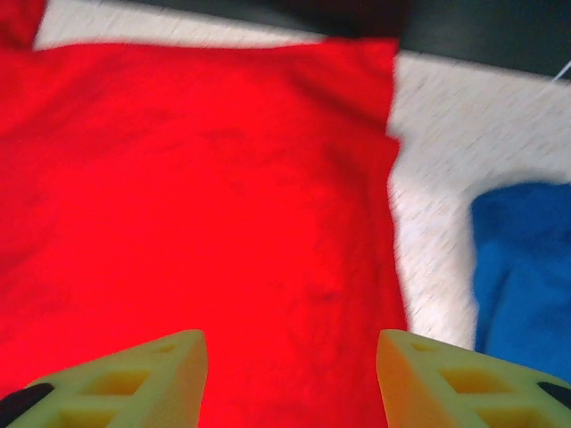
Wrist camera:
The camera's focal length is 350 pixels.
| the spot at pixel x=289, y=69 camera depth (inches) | 13.6 |
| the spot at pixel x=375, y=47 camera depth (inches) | 13.6 |
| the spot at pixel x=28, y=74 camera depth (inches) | 14.5 |
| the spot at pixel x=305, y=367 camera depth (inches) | 10.5 |
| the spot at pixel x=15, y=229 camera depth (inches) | 12.6 |
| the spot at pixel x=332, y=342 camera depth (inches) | 10.7 |
